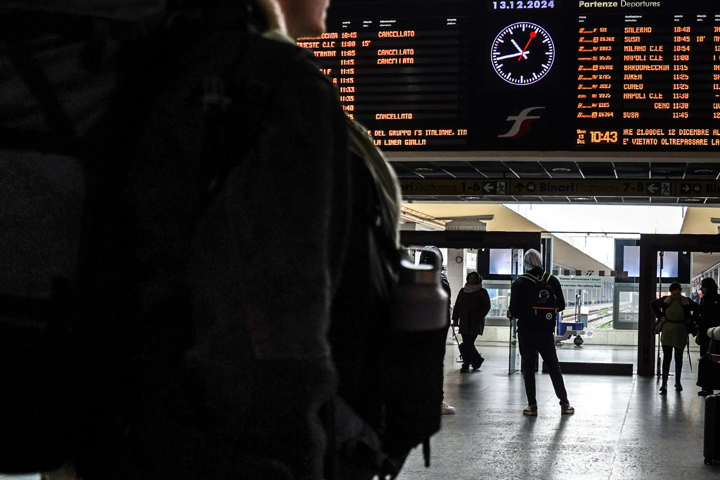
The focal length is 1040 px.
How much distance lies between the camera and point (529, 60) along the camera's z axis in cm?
1087

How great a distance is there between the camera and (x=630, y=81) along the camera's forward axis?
35.0ft

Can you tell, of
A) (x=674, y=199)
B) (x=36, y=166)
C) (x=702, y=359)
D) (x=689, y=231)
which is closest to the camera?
(x=36, y=166)

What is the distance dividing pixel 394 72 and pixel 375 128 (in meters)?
0.63

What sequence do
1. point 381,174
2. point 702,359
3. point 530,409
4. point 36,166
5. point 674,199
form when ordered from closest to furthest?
point 36,166, point 381,174, point 702,359, point 530,409, point 674,199

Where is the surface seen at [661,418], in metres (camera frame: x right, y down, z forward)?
(3.09, 1.83, 10.57)

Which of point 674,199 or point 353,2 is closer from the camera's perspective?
point 353,2

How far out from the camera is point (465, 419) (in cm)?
1015

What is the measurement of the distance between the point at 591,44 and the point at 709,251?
586cm

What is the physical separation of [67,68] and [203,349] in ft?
1.13

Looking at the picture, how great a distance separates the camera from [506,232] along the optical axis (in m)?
16.6

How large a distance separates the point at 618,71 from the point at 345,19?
2957mm

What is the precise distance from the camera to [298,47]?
51.6 inches

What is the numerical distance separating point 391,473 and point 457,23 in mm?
9970

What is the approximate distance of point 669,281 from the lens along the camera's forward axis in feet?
61.0

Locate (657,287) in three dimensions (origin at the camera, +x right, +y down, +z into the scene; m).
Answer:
(4.90, 0.79, 17.03)

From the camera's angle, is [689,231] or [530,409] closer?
[530,409]

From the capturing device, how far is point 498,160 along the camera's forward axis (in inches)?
509

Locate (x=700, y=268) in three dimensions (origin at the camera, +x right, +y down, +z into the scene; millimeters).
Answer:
(11977, 1010, 36315)

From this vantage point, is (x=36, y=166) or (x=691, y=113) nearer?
(x=36, y=166)

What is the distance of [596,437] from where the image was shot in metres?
9.03

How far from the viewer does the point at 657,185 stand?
51.7ft

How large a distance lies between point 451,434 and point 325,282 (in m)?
8.04
